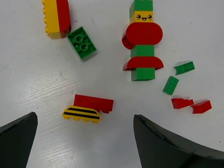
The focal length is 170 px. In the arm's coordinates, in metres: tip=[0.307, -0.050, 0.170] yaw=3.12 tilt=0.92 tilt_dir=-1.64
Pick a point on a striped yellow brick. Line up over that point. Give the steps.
Striped yellow brick: at (81, 113)
Going straight down, the gripper lands at: (83, 110)
Offset right in the picture ≈ -0.003 m
Offset up in the picture ≈ -0.005 m
Picture right, in the arm's axes = (cos(yaw), sin(yaw)) = (cos(3.12), sin(3.12)) = (-1.000, 0.022)
Picture up, in the arm's axes = (-sin(yaw), cos(yaw)) = (-0.022, -1.000)
Move = offset right · picture right + offset up · picture up = -0.003 · (-1.000, 0.022) + (-0.005) · (-0.022, -1.000) = (0.003, 0.005) m
Goal = tip + move = (0.307, -0.050) + (0.003, 0.005) = (0.310, -0.045) m
Length of the move = √(0.003² + 0.005²) = 0.006 m
Lined up to begin with (within 0.02 m)? 0.006 < 0.02, so yes
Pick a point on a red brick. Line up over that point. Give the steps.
Red brick: at (93, 102)
Going straight down, the gripper lands at: (83, 110)
Offset right in the picture ≈ 0.016 m
Offset up in the picture ≈ 0.012 m
Picture right, in the arm's axes = (cos(yaw), sin(yaw)) = (cos(3.12), sin(3.12)) = (-1.000, 0.022)
Picture up, in the arm's axes = (-sin(yaw), cos(yaw)) = (-0.022, -1.000)
Move = offset right · picture right + offset up · picture up = 0.016 · (-1.000, 0.022) + 0.012 · (-0.022, -1.000) = (-0.016, -0.012) m
Goal = tip + move = (0.307, -0.050) + (-0.016, -0.012) = (0.291, -0.062) m
Length of the move = √((-0.016)² + (-0.012)²) = 0.02000 m
Lined up to begin with (within 0.02 m)? 0.02000 ≥ 0.02, so no
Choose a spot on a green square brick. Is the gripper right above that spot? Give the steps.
Green square brick: at (82, 42)
Going straight down, the gripper lands at: (83, 110)
Offset right in the picture ≈ -0.003 m
Offset up in the picture ≈ 0.113 m
Picture right, in the arm's axes = (cos(yaw), sin(yaw)) = (cos(3.12), sin(3.12)) = (-1.000, 0.022)
Picture up, in the arm's axes = (-sin(yaw), cos(yaw)) = (-0.022, -1.000)
Move = offset right · picture right + offset up · picture up = -0.003 · (-1.000, 0.022) + 0.113 · (-0.022, -1.000) = (0.001, -0.113) m
Goal = tip + move = (0.307, -0.050) + (0.001, -0.113) = (0.308, -0.163) m
Length of the move = √(0.001² + (-0.113)²) = 0.113 m
Lined up (within 0.02 m)? 0.113 ≥ 0.02, so no
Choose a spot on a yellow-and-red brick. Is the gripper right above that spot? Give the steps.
Yellow-and-red brick: at (57, 15)
Going straight down, the gripper lands at: (83, 110)
Offset right in the picture ≈ -0.043 m
Offset up in the picture ≈ 0.153 m
Picture right, in the arm's axes = (cos(yaw), sin(yaw)) = (cos(3.12), sin(3.12)) = (-1.000, 0.022)
Picture up, in the arm's axes = (-sin(yaw), cos(yaw)) = (-0.022, -1.000)
Move = offset right · picture right + offset up · picture up = -0.043 · (-1.000, 0.022) + 0.153 · (-0.022, -1.000) = (0.040, -0.154) m
Goal = tip + move = (0.307, -0.050) + (0.040, -0.154) = (0.347, -0.204) m
Length of the move = √(0.040² + (-0.154)²) = 0.159 m
Lined up (within 0.02 m)? 0.159 ≥ 0.02, so no
